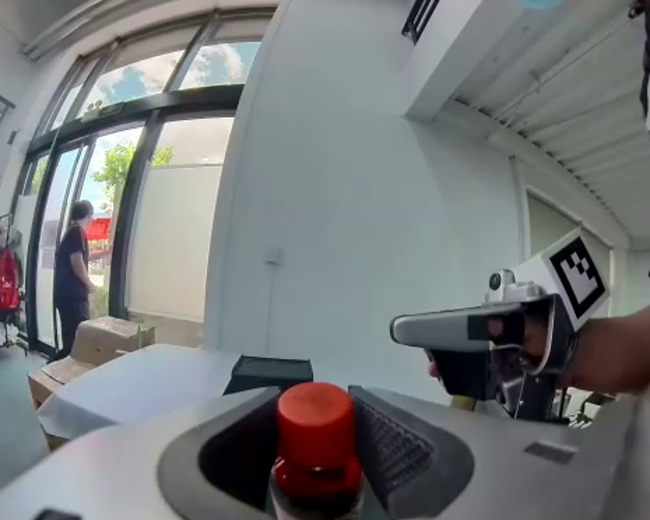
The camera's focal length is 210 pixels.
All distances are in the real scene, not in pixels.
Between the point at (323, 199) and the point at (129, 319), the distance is 1864 mm.
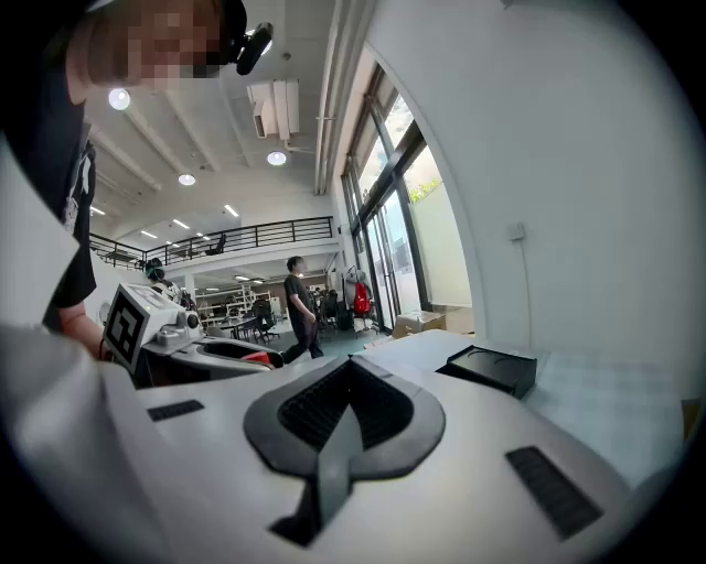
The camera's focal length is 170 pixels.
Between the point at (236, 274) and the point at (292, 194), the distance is 3666 mm.
